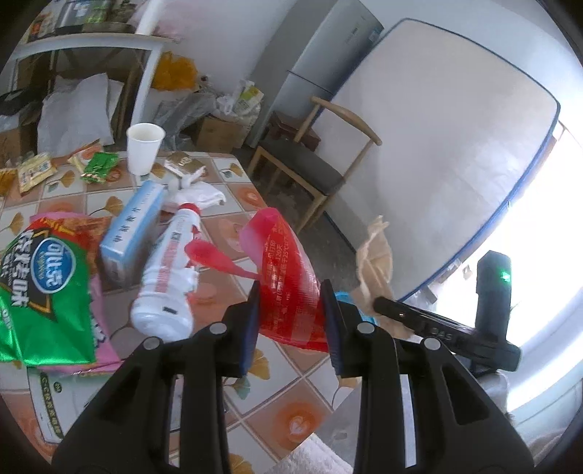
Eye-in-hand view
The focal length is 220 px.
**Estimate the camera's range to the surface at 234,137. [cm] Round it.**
Roughly 144 cm from the viewpoint.

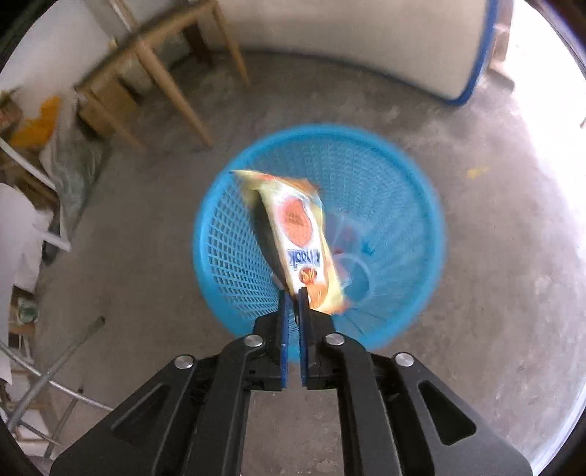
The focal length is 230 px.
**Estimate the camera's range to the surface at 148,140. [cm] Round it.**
Roughly 64 cm from the viewpoint.

